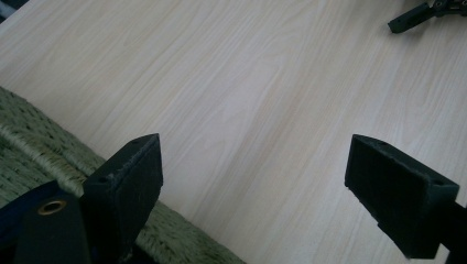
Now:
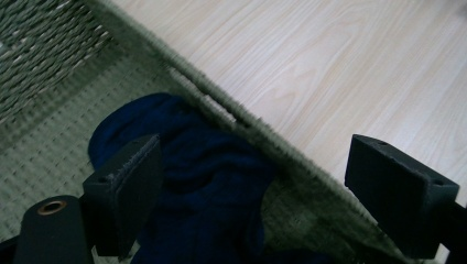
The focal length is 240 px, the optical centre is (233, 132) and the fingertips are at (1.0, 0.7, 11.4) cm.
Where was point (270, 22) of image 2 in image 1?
[194, 63]
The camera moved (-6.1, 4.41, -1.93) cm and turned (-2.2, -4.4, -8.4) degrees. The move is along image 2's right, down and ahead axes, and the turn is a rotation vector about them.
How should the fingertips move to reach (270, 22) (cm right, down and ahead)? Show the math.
Match in image 1: (194, 63)
Lens distortion: small
Without the rotation = (194, 63) rotated by (2.2, 4.4, 8.4) degrees = (223, 50)
Disparity in x = 223 - 270 = -47 px
Pixels from centre = 223 - 233 = -10 px
Depth = (focal length × move right - pixels from centre × move ahead) / disparity = (240 × (-6.1) - (-10) × (-1.93)) / (-47) = (-1464 - 19.3) / (-47) = -1483.3 / (-47) = 31.6 cm
Right of the camera = (x - centre x) × depth / focal length = (270 - 233) × 31.6 / 240 = 4.9 cm
Down from the camera = (y - centre y) × depth / focal length = (22 - 132) × 31.6 / 240 = -14.5 cm
From the fingertips = (right, down, depth) - fingertips = (4.9, -14.5, 31.6) - (1.0, 0.7, 11.4) = (3.9, -15.2, 20.2) cm
Between the fingers? no
